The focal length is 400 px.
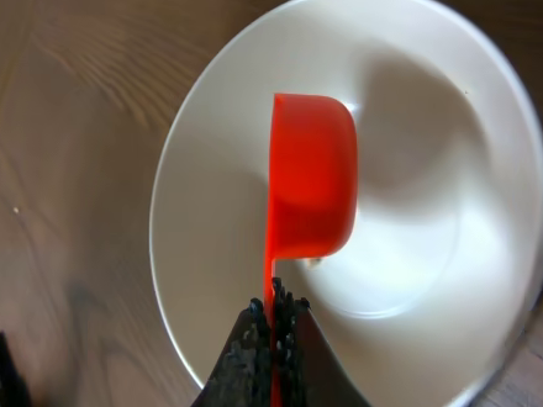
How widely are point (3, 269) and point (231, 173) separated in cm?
55.9

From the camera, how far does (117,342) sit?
386 millimetres

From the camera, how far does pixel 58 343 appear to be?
462mm

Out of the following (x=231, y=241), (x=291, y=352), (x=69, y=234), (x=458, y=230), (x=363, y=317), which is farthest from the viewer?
(x=69, y=234)

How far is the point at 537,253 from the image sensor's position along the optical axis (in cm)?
9.8

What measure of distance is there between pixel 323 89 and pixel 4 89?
768 mm

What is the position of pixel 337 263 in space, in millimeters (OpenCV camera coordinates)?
(33, 30, 202)

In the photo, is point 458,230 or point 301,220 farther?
point 458,230

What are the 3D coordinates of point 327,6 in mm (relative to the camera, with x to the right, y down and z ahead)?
(22, -76, 154)

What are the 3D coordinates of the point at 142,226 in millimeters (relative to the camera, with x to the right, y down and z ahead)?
(-125, 22, 386)

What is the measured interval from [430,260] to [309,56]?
0.105 metres

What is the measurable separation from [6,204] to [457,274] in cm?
68.9

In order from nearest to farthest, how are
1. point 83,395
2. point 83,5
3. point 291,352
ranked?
point 291,352 < point 83,395 < point 83,5

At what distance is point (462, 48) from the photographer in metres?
0.119

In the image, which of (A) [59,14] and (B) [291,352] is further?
(A) [59,14]

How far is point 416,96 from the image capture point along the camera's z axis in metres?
0.173

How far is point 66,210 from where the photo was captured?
0.496 m

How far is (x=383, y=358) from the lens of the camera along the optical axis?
173 millimetres

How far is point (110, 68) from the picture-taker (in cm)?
47.5

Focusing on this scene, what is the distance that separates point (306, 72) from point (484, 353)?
5.40 inches

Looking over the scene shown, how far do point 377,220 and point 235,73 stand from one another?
0.098 metres

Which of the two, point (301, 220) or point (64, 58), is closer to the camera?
point (301, 220)

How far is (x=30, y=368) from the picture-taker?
50.0 centimetres
